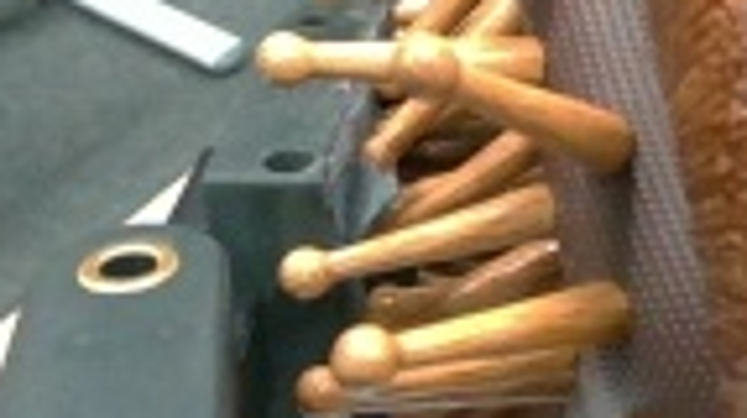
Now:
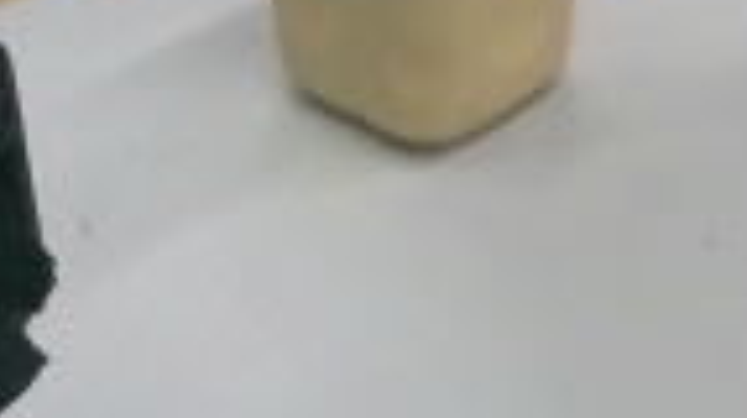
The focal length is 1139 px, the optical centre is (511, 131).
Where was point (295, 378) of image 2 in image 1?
out of view
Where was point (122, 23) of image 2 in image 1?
out of view
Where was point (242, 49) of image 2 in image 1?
out of view
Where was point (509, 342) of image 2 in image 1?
out of view
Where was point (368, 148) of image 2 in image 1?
out of view
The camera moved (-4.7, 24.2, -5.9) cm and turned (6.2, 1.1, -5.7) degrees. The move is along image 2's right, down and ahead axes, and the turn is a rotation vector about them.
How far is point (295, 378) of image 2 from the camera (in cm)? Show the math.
Match in image 1: out of view, so can't triangulate
Depth ≈ 29.0 cm
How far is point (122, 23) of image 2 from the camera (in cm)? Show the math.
Match in image 1: out of view, so can't triangulate
Depth ≈ 44.3 cm
